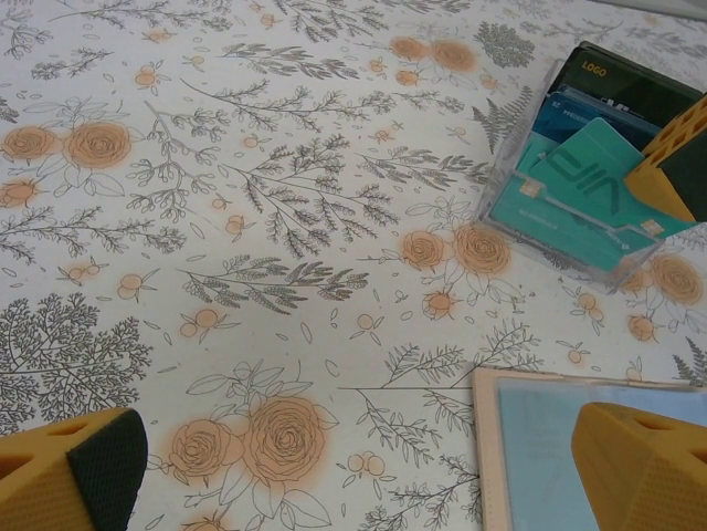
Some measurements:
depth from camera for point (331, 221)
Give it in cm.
28.4 centimeters.

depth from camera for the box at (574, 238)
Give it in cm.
28.1 centimeters.

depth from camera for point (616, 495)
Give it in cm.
8.0 centimeters.

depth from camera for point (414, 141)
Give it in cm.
32.8 centimeters.

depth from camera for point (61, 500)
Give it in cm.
6.9 centimeters.

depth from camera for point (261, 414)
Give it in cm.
22.4 centimeters.

